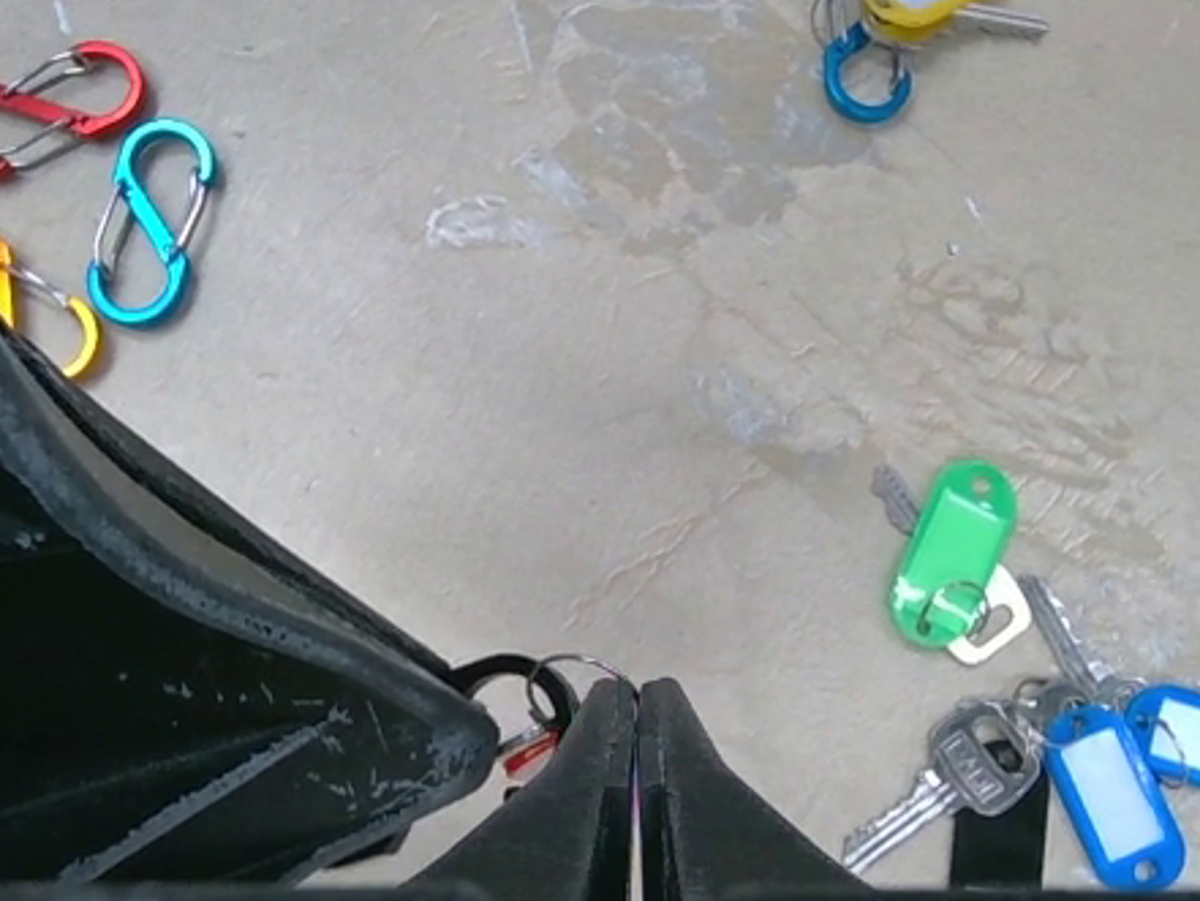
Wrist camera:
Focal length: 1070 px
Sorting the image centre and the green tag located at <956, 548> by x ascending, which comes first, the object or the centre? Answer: The centre.
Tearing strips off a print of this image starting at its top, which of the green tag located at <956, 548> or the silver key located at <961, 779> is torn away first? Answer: The green tag.
